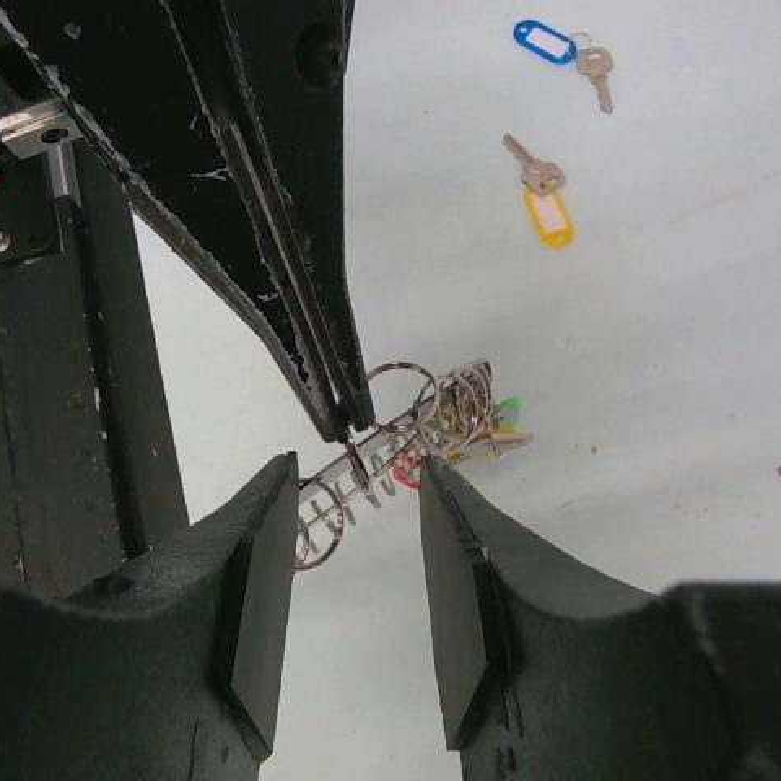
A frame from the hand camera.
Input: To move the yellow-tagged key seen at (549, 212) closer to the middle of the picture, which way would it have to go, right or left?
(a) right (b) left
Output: b
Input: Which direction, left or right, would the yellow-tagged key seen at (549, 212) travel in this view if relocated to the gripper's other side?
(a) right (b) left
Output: b
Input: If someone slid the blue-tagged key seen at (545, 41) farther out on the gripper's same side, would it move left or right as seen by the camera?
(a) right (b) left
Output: a
